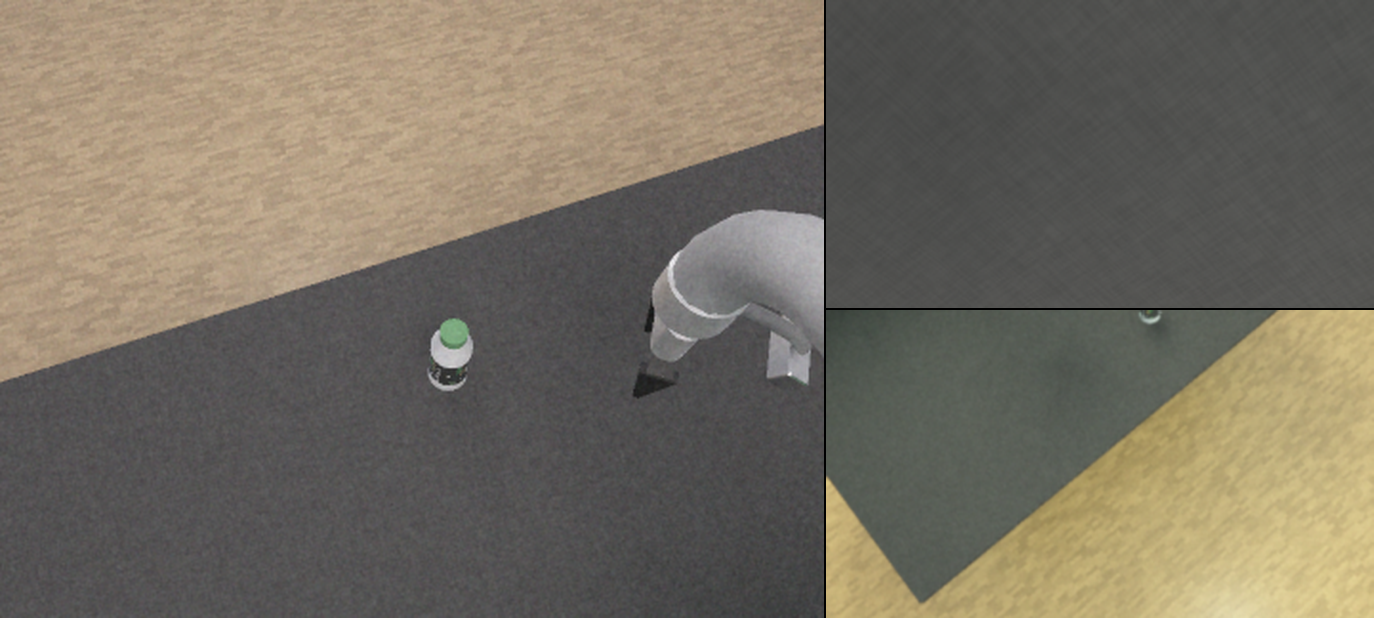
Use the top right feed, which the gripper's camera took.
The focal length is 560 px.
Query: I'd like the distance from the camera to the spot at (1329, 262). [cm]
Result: approx. 25.6 cm
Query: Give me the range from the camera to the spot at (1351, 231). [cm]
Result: approx. 24.6 cm
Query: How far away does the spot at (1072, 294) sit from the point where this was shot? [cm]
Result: approx. 29.8 cm
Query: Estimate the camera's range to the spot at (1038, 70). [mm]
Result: approx. 242 mm
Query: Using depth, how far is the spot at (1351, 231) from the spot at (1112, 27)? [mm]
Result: approx. 141 mm
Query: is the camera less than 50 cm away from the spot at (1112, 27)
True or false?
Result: true
